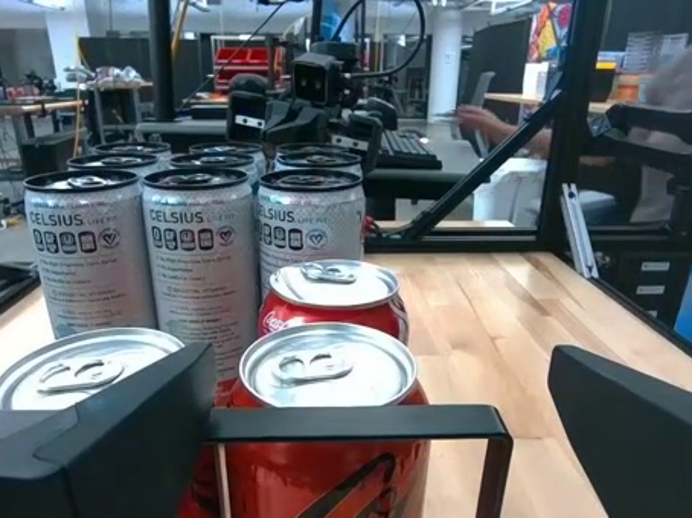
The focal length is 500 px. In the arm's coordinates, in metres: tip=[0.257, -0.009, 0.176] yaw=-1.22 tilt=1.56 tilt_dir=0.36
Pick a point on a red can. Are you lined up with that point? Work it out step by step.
Red can: at (323, 495)
Where the gripper would land, going straight down: (382, 412)
Gap right in the picture ≈ -0.014 m
Gap up in the picture ≈ 0.005 m, ignoring height (the point only appears below the landing spot because of the viewpoint)
Picture right, in the arm's axes = (cos(yaw), sin(yaw)) = (cos(-1.22), sin(-1.22)) = (0.344, -0.939)
Picture up, in the arm's axes = (-sin(yaw), cos(yaw)) = (0.939, 0.344)
Move = gap right * picture right + gap up * picture up = -0.014 * (0.344, -0.939) + 0.005 * (0.939, 0.344) = (0.000, 0.015) m
Target = tip + move = (0.257, -0.009) + (0.000, 0.015) = (0.257, 0.006) m
Length of the move = sqrt(0.000^2 + 0.015^2) = 0.015 m
Lined up (within 0.02 m)? 0.015 < 0.02, so yes
